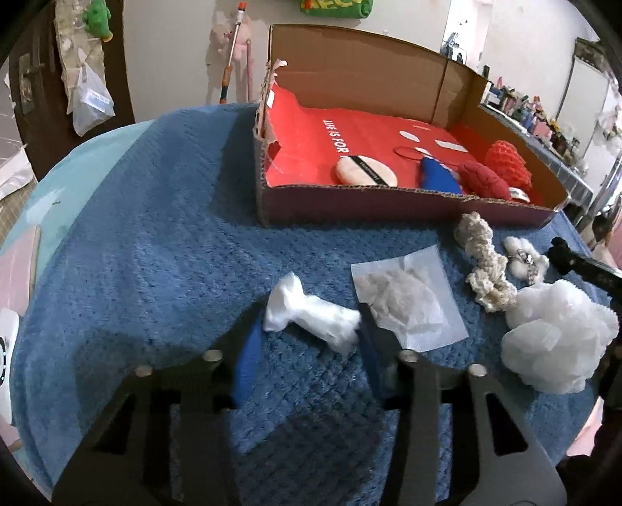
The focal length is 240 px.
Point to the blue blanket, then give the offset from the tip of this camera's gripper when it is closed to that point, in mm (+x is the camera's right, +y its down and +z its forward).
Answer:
(155,242), offset (-104, -39, 9)

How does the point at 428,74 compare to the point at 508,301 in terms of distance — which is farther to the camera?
the point at 428,74

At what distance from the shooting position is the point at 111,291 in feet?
0.37

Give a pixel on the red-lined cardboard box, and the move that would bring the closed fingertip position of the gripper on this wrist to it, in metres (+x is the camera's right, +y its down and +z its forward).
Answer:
(389,202), offset (0.052, -0.064, 0.015)

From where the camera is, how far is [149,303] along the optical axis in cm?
11.2

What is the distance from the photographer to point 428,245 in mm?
163

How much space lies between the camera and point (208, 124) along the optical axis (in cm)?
27.0

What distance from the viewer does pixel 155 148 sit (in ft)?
0.74

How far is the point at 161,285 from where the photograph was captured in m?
0.12

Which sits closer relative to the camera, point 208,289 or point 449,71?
point 208,289

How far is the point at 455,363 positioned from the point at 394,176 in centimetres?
15.9

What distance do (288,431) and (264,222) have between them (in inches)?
4.91

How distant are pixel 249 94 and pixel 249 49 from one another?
256 mm

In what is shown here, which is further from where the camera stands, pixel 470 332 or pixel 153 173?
pixel 153 173

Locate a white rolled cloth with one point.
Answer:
(311,316)

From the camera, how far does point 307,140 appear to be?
9.00 inches

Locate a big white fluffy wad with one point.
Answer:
(556, 342)

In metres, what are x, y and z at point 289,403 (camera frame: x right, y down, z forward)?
(-0.009, 0.070, 0.092)

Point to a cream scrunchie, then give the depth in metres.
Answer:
(486, 268), 0.136 metres

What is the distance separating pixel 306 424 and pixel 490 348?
0.403ft

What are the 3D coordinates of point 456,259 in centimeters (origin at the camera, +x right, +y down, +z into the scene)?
(11.2, 0.8, 15.8)

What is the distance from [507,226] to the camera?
192mm
